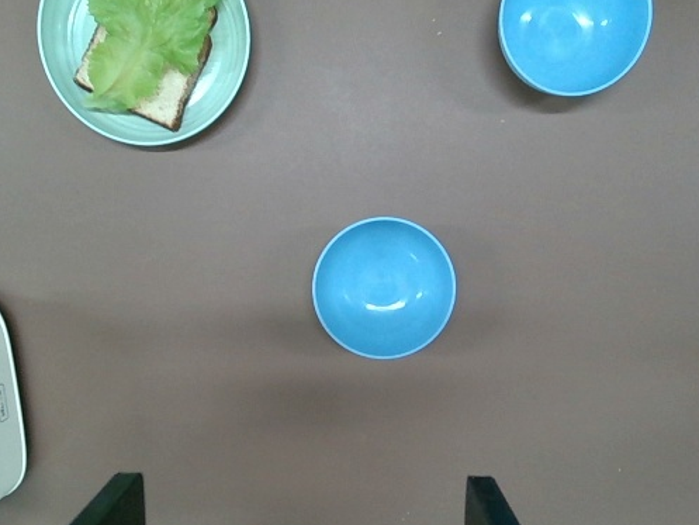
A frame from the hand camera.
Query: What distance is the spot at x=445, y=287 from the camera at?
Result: 518 millimetres
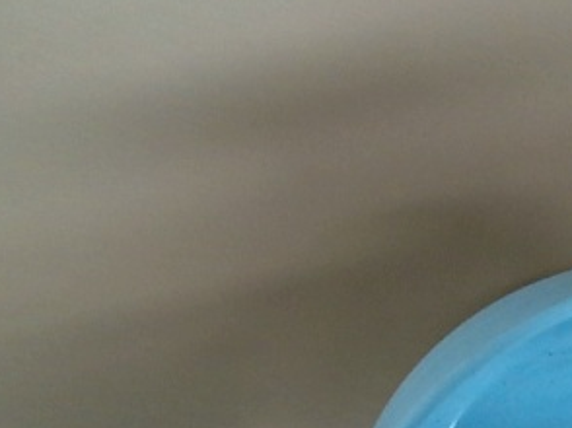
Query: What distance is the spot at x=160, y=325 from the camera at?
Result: 338 millimetres
